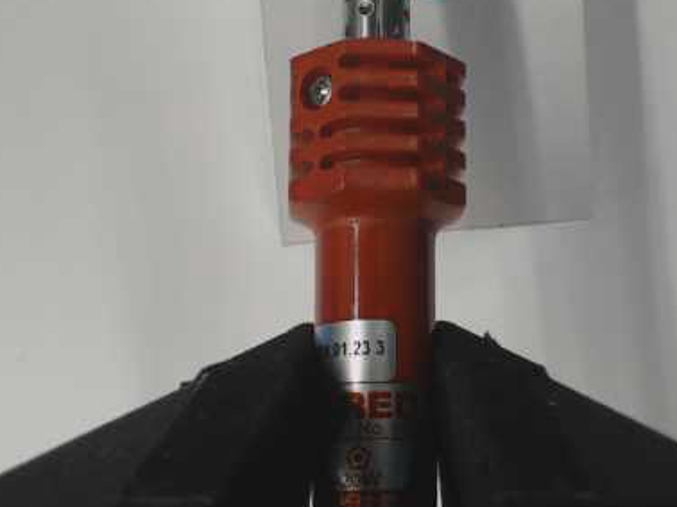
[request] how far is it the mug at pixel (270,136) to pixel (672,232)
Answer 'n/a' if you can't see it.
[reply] n/a
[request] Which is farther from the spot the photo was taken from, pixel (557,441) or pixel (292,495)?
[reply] pixel (292,495)
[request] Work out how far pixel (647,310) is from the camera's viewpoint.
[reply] ~21.2 centimetres
